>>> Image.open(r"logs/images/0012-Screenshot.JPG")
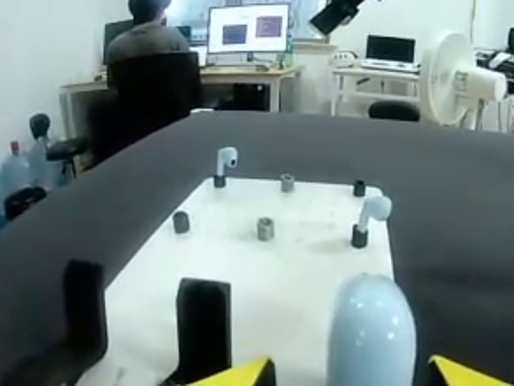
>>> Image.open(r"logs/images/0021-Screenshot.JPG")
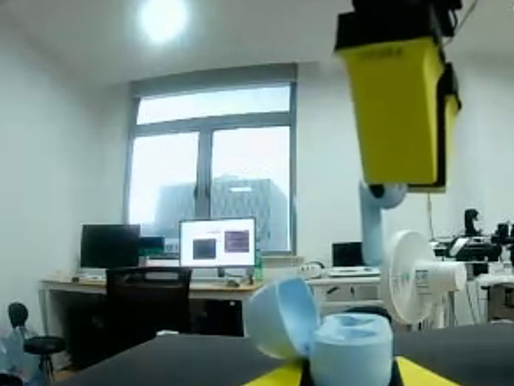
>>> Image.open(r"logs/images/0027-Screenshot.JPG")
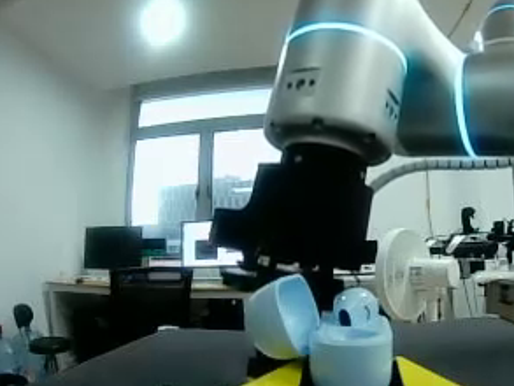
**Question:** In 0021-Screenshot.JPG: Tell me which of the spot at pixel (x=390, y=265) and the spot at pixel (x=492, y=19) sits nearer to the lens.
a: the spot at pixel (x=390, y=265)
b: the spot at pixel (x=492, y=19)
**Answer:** a

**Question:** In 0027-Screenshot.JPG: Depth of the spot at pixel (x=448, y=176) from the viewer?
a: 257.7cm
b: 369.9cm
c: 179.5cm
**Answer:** a

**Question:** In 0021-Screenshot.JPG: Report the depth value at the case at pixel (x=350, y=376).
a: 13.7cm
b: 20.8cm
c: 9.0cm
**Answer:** c

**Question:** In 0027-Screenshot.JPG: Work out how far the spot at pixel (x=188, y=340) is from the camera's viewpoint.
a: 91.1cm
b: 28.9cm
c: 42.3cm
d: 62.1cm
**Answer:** d

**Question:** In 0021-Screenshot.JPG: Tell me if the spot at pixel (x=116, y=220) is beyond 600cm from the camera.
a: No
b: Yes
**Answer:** a

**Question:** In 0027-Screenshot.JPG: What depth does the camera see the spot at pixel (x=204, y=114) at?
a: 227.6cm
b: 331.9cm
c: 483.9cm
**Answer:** b

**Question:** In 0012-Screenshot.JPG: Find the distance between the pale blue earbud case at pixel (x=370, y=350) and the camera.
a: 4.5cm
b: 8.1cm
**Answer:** b

